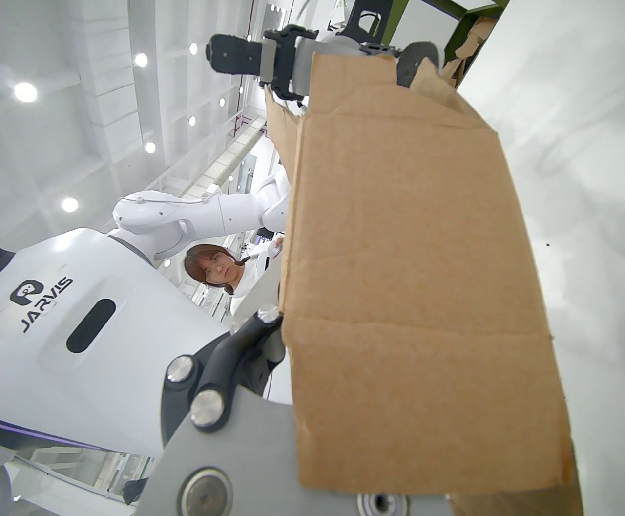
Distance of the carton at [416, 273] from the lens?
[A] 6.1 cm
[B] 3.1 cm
[A]
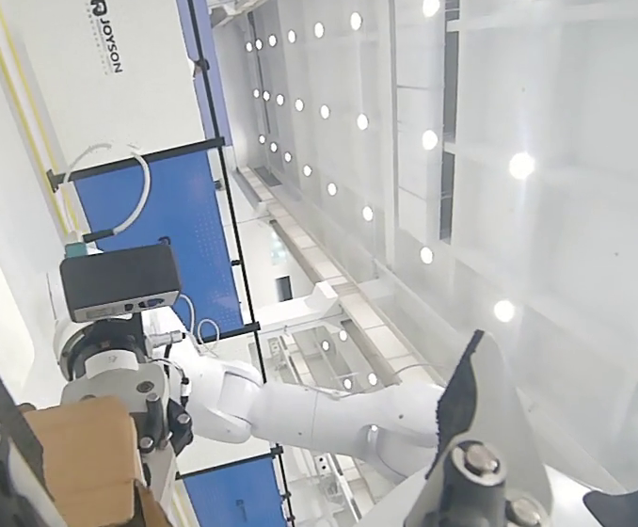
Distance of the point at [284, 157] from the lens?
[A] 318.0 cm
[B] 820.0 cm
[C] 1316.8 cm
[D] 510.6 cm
[B]
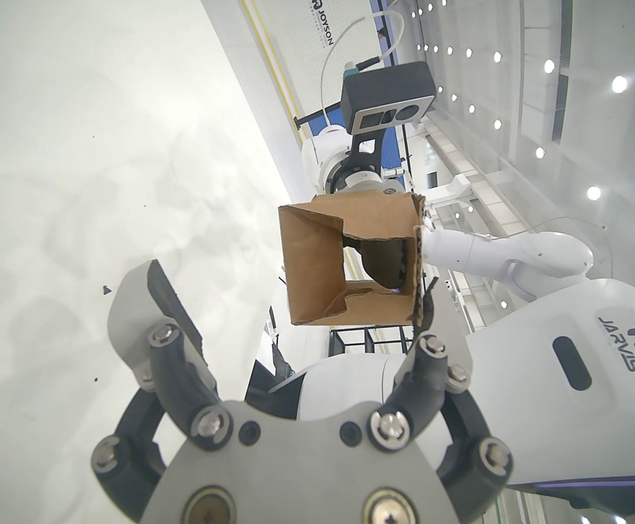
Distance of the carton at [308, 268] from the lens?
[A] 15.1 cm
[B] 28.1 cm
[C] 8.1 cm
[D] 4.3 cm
[A]
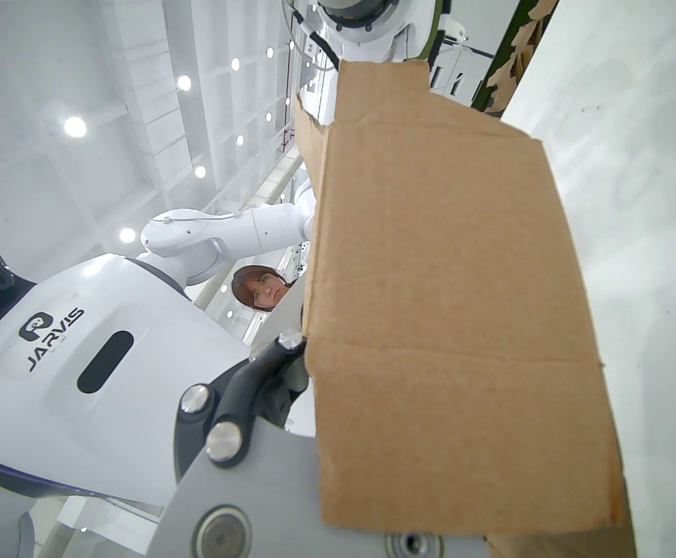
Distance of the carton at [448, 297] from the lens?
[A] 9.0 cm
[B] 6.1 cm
[B]
